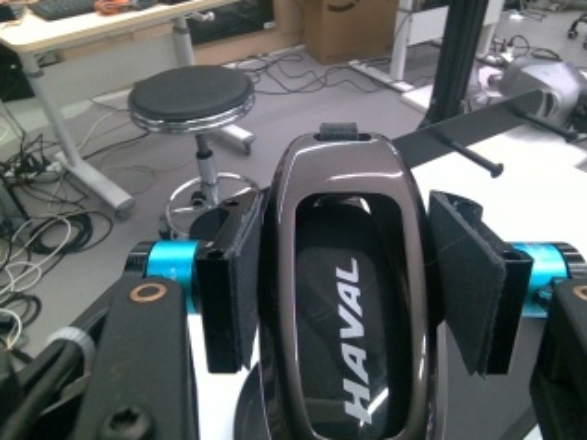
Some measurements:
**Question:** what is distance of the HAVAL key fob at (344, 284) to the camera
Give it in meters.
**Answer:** 0.094

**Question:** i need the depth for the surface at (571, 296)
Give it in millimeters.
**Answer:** 67

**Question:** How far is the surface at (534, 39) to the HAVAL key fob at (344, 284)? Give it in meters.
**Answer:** 3.520

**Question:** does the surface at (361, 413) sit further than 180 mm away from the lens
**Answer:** nope

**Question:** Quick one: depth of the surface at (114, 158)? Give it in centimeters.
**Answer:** 175.3

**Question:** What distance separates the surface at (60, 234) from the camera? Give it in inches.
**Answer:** 54.8

